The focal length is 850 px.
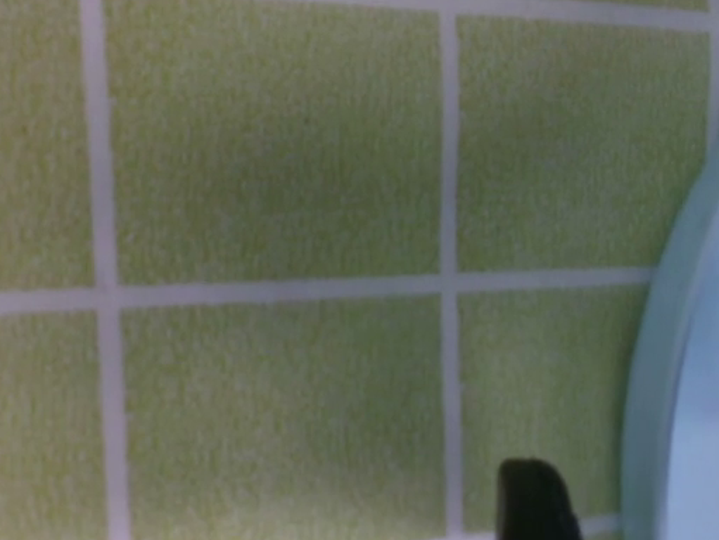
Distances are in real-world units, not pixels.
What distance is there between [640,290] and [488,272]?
0.116 feet

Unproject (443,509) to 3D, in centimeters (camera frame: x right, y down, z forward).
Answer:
(1.6, 4.7, 16.3)

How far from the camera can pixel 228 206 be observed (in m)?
0.150

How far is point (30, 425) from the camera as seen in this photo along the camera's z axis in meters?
0.140

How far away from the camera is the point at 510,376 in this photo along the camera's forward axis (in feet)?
0.548

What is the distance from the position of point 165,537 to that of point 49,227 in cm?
5.6

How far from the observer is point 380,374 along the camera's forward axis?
15.9cm

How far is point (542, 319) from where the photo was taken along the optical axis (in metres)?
0.169

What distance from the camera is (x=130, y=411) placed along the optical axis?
0.145 m

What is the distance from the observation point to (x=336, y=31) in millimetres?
156

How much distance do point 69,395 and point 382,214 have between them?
6.3 centimetres

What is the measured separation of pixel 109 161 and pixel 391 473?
7.6 cm

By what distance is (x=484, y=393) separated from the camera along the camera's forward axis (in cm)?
16.5

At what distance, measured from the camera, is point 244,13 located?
15.1 centimetres

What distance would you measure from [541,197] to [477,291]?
0.023 metres

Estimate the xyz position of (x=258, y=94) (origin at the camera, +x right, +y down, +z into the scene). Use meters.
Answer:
(-0.018, -0.031, 0.152)

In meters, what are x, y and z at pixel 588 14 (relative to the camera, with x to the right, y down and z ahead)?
(0.045, -0.051, 0.171)
